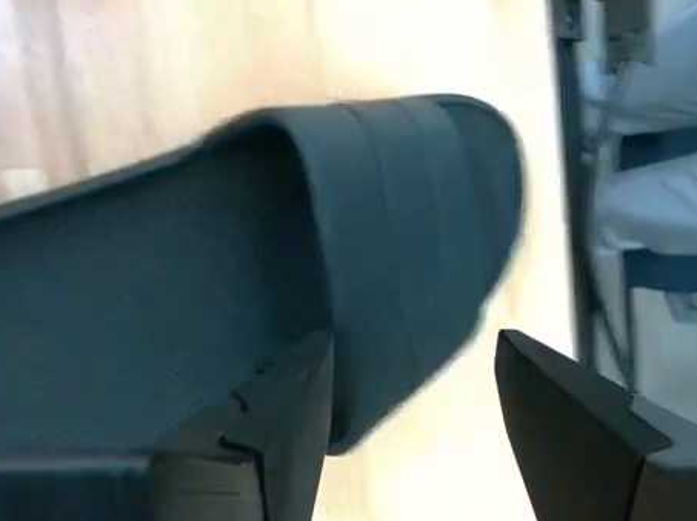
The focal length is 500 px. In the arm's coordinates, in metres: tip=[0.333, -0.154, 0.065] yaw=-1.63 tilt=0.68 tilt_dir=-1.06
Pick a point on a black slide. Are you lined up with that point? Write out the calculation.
Black slide: pixel (96, 301)
Going straight down, the gripper lands at: (375, 344)
Offset right in the image ~ -0.058 m
Offset up in the image ~ 0.010 m
Image right, in the arm's axes = (cos(yaw), sin(yaw)) = (cos(-1.63), sin(-1.63)) = (-0.059, -0.998)
Image up, in the arm's axes = (-sin(yaw), cos(yaw)) = (0.998, -0.059)
Move = offset right * image right + offset up * image up = -0.058 * (-0.059, -0.998) + 0.010 * (0.998, -0.059) = (0.013, 0.057) m
New position = tip + move = (0.333, -0.154) + (0.013, 0.057) = (0.346, -0.097) m
Length of the move = sqrt(0.013**2 + 0.057**2) = 0.058 m
Lined up (within 0.02 m)? 0.058 >= 0.02, so no
